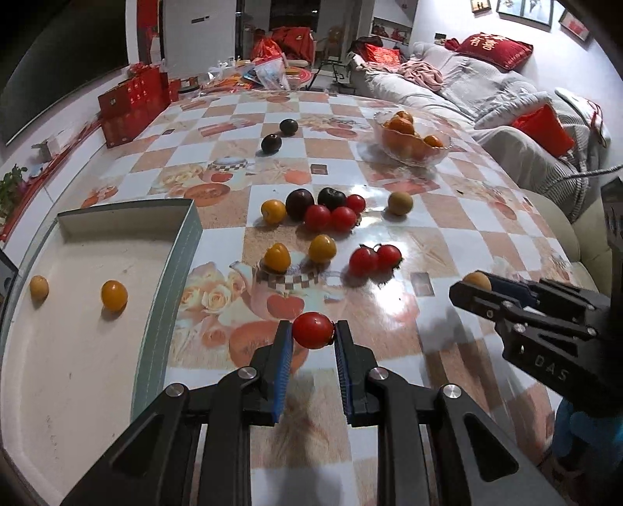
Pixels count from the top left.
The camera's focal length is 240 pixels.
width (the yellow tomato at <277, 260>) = 2.0 centimetres
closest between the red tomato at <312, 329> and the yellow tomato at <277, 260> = the red tomato
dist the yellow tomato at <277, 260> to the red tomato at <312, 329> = 7.5 centimetres
